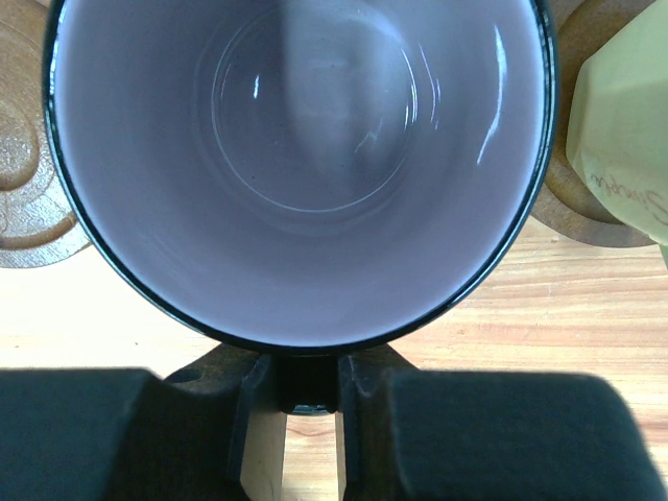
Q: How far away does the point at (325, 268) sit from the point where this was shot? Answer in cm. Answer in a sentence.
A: The estimated depth of the point at (325, 268) from the camera is 10.0 cm.
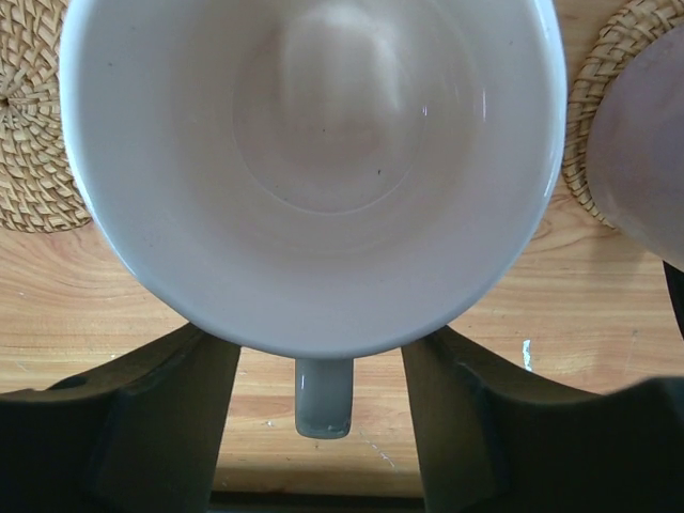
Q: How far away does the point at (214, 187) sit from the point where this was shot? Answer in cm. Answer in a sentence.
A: The estimated depth of the point at (214, 187) from the camera is 10.4 cm.
